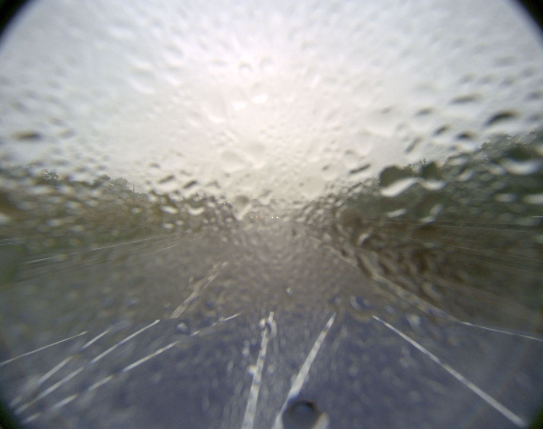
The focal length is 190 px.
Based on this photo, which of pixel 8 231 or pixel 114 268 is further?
pixel 8 231

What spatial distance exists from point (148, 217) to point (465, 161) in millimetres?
46442

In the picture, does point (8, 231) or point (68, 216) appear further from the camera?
point (68, 216)

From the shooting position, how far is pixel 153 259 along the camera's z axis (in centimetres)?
753

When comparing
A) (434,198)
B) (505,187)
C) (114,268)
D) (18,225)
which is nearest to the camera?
(114,268)

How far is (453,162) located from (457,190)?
25.8 ft

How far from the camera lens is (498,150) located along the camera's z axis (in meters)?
27.2

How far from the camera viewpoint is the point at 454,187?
3138 centimetres

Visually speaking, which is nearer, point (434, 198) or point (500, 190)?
point (500, 190)

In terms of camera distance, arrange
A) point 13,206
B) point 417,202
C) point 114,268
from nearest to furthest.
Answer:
point 114,268 < point 13,206 < point 417,202

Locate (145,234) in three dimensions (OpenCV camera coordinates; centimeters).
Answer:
(-1190, 171, 1781)

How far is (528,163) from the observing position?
83.6 feet

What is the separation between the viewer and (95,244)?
1288 cm

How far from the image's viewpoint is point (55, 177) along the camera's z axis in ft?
235

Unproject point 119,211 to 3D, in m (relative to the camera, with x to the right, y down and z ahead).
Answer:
(-17.98, -0.58, 22.43)

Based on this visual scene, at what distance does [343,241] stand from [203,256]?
24.5ft

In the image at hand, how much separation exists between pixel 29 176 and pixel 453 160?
118 metres

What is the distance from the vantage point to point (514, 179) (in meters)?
23.8

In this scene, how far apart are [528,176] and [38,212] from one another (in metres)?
51.0

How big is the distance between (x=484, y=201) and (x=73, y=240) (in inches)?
1851

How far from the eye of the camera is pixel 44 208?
1554cm

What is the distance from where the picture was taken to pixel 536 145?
71.6 ft

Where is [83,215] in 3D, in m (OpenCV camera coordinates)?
(-17.67, -0.12, 17.77)
